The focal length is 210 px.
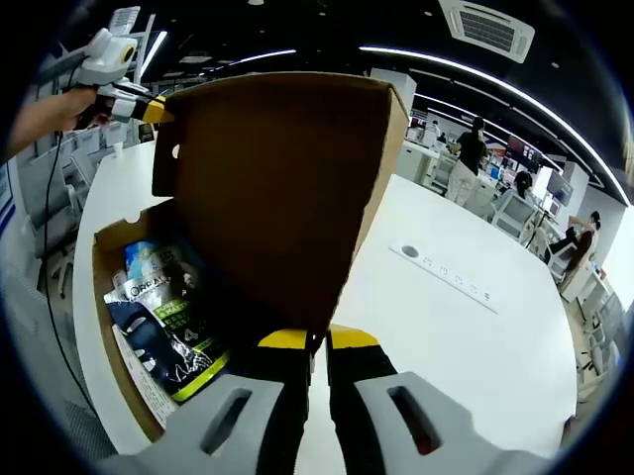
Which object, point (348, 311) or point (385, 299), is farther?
point (385, 299)

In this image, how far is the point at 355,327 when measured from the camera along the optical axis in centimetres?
25.4

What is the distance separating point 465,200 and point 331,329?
2.77m

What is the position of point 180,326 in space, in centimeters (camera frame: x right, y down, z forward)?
(-12.5, 8.4, 14.7)

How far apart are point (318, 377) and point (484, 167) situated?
5.71m

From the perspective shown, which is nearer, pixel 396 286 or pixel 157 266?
pixel 157 266

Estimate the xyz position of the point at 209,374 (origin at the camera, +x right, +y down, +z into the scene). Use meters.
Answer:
(-0.083, 0.108, 0.117)

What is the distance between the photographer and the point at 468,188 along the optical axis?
2028 millimetres

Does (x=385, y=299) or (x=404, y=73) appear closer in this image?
(x=385, y=299)

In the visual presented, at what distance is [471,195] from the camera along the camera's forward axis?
212.6 centimetres

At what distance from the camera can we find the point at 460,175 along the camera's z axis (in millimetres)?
2020

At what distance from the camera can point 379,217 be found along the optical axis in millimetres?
525

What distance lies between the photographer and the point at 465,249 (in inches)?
18.48

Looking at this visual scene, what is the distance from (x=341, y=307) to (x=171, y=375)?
0.23 metres

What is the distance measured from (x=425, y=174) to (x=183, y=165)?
336.1 centimetres

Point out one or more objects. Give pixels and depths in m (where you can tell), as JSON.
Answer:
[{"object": "box", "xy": [129, 297]}, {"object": "small round port", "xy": [409, 250], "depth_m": 0.420}, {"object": "glossy packet", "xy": [163, 317], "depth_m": 0.146}, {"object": "white table", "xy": [466, 337], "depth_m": 0.243}]

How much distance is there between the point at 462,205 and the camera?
7.173 ft

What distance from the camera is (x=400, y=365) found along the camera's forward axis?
8.22 inches
